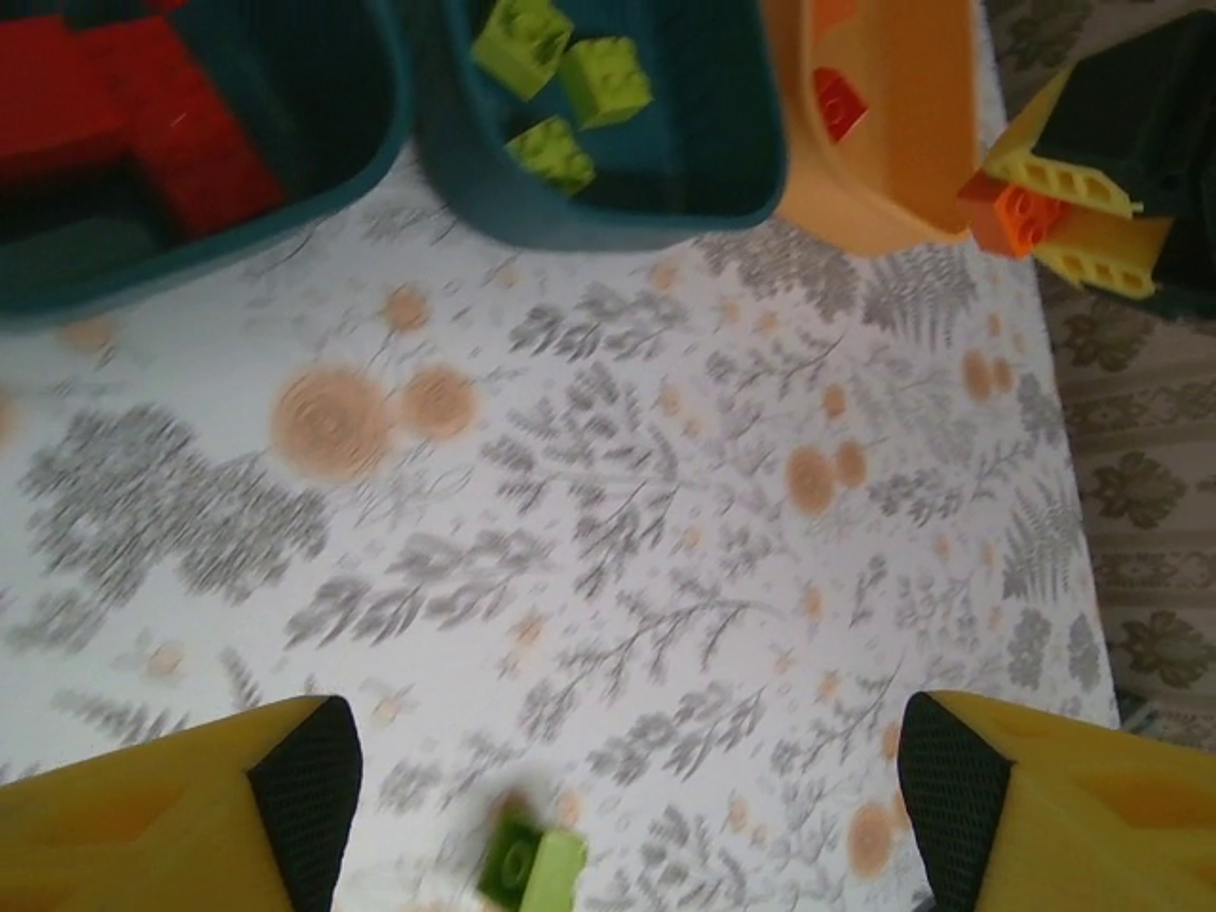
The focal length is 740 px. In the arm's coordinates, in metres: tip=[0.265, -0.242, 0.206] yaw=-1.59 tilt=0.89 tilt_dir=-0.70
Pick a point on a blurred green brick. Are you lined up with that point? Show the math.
Blurred green brick: pixel (532, 865)
Where the gripper would land if lowered vertically: (274, 654)
Offset right in the picture ~ 0.087 m
Offset up in the picture ~ -0.077 m
Picture right, in the arm's axes = (cos(yaw), sin(yaw)) = (cos(-1.59), sin(-1.59)) = (-0.019, -1.000)
Picture up, in the arm's axes = (-sin(yaw), cos(yaw)) = (1.000, -0.019)
Move = offset right * picture right + offset up * picture up = 0.087 * (-0.019, -1.000) + (-0.077) * (1.000, -0.019) = (-0.079, -0.086) m
Target = tip + move = (0.265, -0.242) + (-0.079, -0.086) = (0.186, -0.328) m
Length of the move = sqrt((-0.079)**2 + (-0.086)**2) = 0.117 m
Lined up (within 0.02 m)? 0.117 >= 0.02, so no
